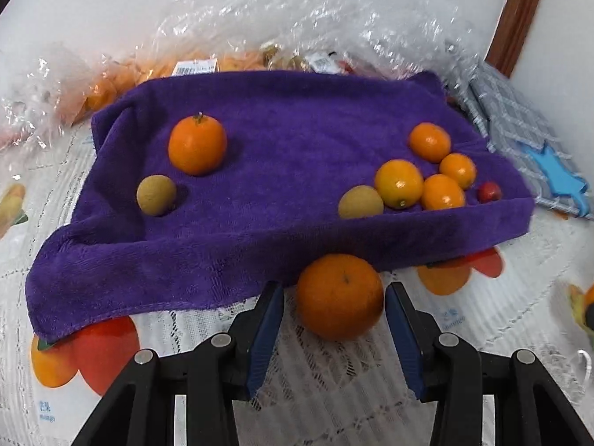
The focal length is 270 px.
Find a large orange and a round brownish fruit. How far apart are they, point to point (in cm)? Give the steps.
Large orange: pixel (341, 297), depth ~ 10.9 cm
Round brownish fruit: pixel (156, 195), depth ~ 13.3 cm
Gap across the image ~ 11.6 cm
Depth gap = 13.3 - 10.9 = 2.4 cm
Total distance = sqrt(gap across the image**2 + depth gap**2) = sqrt(11.6**2 + 2.4**2) = 11.8 cm
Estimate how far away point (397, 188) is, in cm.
17.2
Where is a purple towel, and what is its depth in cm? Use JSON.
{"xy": [273, 178], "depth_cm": 18.3}
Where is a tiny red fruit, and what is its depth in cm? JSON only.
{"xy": [489, 192], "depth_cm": 20.9}
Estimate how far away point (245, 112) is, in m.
0.238
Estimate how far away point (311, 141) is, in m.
0.223
